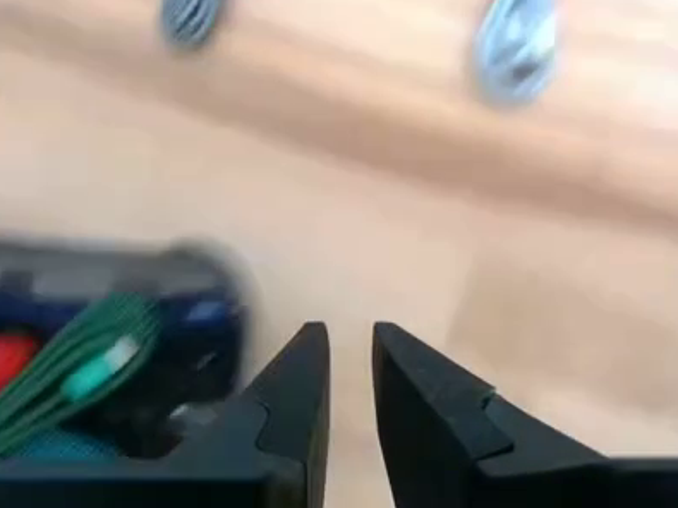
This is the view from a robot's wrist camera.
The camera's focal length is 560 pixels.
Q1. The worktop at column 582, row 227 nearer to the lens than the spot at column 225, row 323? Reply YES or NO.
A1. NO

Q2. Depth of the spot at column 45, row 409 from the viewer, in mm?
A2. 187 millimeters

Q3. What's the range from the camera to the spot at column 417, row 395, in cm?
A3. 7.8 centimeters

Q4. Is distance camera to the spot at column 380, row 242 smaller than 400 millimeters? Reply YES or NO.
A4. YES

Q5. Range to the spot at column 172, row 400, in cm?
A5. 20.1 centimeters

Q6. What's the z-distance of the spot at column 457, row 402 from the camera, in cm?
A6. 7.3 centimeters

